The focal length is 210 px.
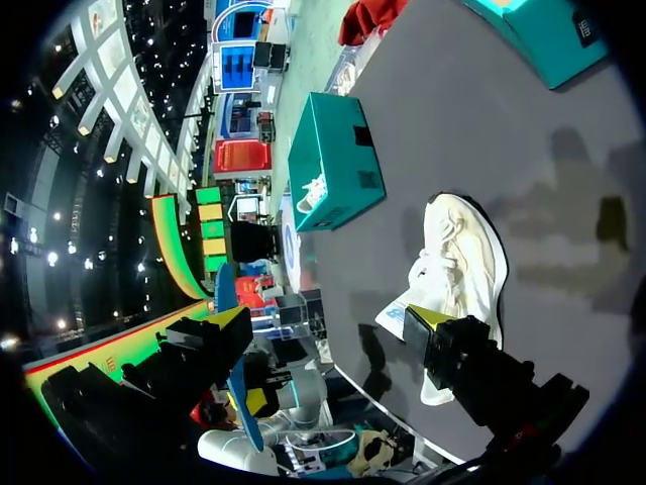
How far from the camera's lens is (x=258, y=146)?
6.75m

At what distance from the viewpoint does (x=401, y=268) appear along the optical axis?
43.1 centimetres

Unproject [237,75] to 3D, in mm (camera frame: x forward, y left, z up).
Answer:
(5069, 2897, 5063)

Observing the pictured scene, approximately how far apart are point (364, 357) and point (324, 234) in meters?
0.50

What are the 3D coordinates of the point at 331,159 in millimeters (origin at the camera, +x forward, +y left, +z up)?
(432, -8, 154)

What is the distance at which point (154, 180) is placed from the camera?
5.30 m

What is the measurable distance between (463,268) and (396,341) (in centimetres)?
32.2

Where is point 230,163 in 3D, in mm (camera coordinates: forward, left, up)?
(6498, 3300, 2363)

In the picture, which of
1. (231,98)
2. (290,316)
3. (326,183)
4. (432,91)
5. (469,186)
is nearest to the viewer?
(469,186)

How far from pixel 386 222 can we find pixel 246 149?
7382mm

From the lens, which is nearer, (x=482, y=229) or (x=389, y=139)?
(x=482, y=229)

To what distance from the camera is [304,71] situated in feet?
10.74

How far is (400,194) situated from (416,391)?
0.45 m

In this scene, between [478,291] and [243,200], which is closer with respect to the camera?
[478,291]

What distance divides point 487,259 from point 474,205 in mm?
86

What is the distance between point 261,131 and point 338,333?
7109mm

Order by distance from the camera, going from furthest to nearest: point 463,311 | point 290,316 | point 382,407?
point 290,316 > point 382,407 > point 463,311

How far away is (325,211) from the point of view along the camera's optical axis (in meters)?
0.53

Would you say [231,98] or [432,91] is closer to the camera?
[432,91]

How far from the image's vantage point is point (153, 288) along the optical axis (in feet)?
16.81

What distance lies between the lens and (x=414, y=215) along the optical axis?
1.248ft

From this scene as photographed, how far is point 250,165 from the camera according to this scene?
6729 millimetres

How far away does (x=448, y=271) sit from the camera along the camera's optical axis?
0.22 m
